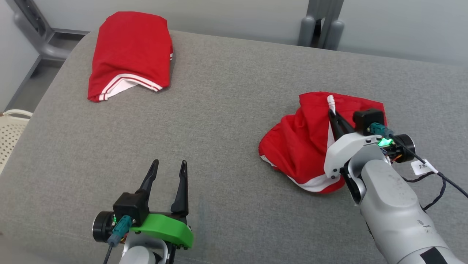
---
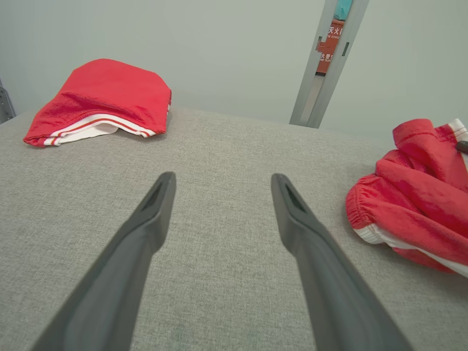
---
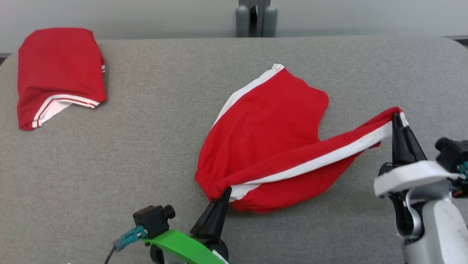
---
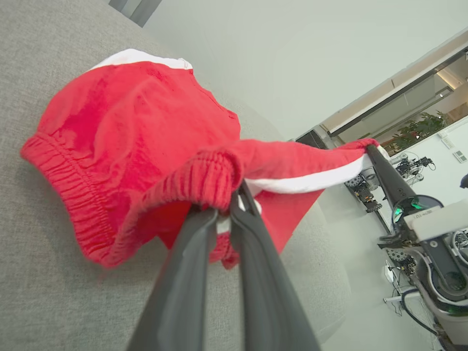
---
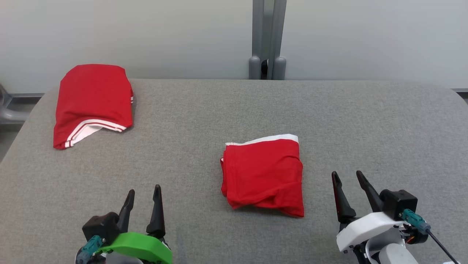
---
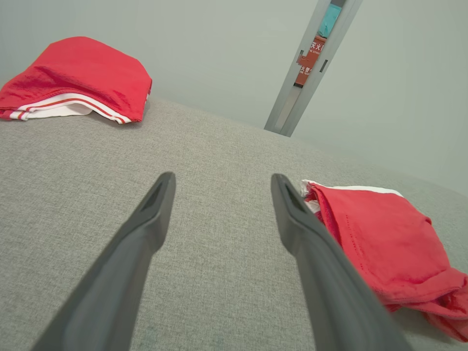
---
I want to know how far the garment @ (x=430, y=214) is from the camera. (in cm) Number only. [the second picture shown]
21.5
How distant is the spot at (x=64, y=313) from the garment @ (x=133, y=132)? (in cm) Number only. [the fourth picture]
12.4
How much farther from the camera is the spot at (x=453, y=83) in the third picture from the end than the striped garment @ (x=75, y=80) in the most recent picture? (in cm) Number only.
344.8
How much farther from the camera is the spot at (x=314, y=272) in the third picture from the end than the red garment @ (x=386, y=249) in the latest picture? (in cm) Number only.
17.7
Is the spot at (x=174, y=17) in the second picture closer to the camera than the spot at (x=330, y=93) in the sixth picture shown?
yes
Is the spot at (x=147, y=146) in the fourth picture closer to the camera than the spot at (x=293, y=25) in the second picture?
yes
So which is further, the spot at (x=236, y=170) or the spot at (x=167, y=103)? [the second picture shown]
spot at (x=167, y=103)
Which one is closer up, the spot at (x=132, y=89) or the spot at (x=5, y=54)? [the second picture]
spot at (x=132, y=89)
